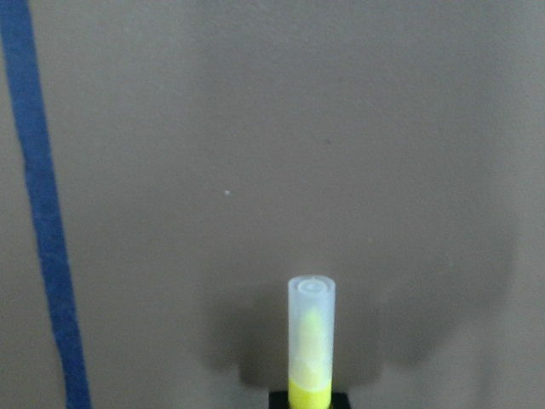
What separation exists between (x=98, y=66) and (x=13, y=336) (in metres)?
0.102

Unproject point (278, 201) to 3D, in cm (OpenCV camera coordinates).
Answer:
(0.2, -0.1, 13.0)

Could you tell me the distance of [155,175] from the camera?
0.127 metres

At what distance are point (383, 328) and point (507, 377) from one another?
5.4 cm

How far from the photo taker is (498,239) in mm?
135

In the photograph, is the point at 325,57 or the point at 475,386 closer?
the point at 325,57

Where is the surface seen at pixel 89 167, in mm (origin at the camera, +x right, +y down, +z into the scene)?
(-59, -12, 127)

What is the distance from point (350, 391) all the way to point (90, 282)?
0.342 ft

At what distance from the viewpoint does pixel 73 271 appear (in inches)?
5.36

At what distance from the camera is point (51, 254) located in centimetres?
13.4

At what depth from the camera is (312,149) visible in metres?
0.126

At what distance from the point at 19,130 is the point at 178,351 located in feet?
0.302

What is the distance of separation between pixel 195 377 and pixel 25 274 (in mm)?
71

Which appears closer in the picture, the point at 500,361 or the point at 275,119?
the point at 275,119

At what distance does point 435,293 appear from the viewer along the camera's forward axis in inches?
5.52

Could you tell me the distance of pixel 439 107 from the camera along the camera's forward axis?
0.123 metres

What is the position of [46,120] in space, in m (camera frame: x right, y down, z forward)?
(-0.071, -0.026, 0.122)

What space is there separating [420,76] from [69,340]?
0.494 feet

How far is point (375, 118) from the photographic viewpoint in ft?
0.405

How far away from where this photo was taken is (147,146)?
0.125m
